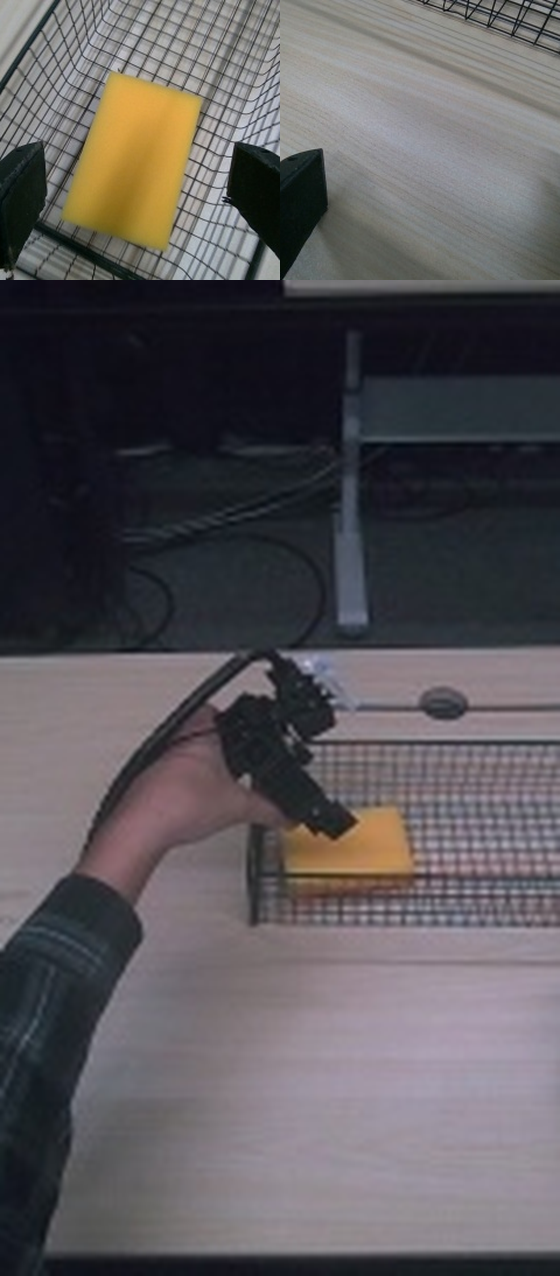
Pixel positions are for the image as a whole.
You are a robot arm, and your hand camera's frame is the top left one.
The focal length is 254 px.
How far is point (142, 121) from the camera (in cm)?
16.6
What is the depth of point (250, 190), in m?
0.085
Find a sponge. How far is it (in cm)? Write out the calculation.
Pixel: (133, 159)
Edges: (113, 234), (156, 84)
Apparent size = √((156 - 113)² + (234 - 84)²) = 156 px
Physical size ≈ 10.0 cm
Depth = focal length × physical size / apparent size = 254 × 10.0 / 156 = 16.3 cm
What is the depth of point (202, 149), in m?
0.200
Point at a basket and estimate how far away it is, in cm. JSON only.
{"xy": [270, 76], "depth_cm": 21.4}
